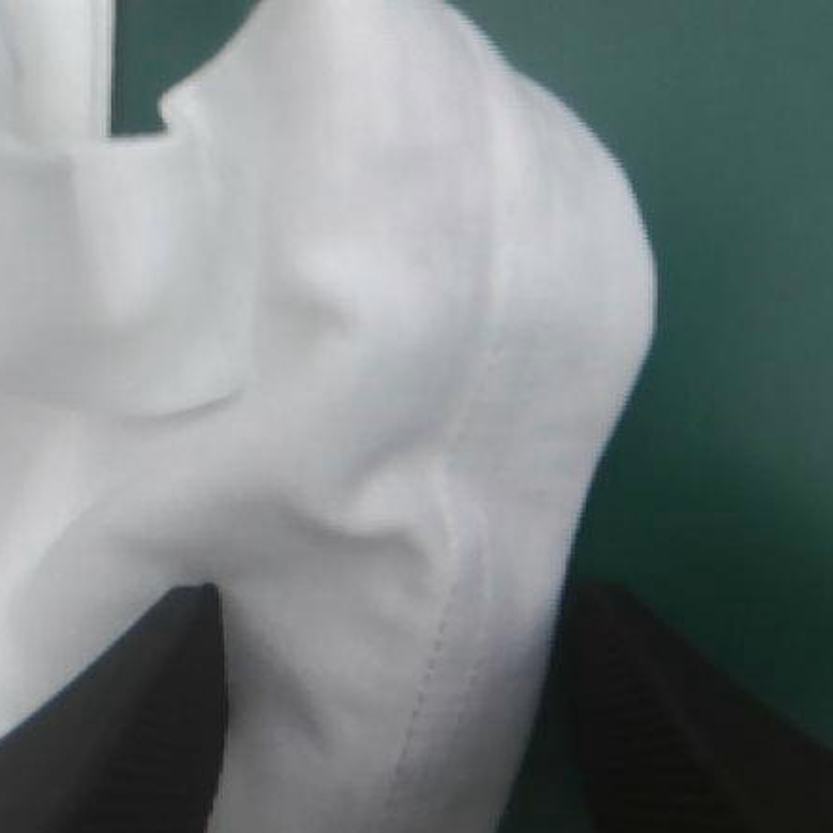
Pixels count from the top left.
To be level with the white cloth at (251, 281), the gripper must still advance 14 millimeters.
In the plane perpendicular to the gripper's axis, the tool must move to align with the white cloth by 18 millimeters left and 47 millimeters up.
